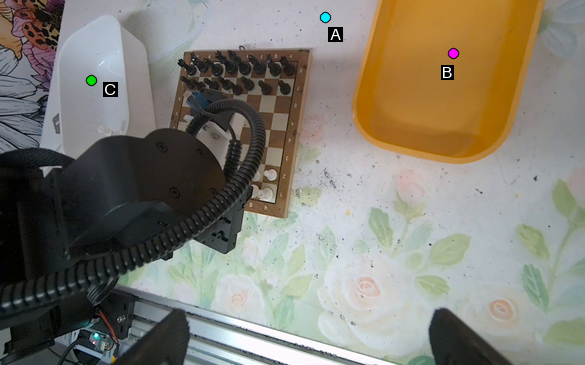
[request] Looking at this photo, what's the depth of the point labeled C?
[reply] approx. 54.6 cm
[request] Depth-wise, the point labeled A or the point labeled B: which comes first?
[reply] the point labeled B
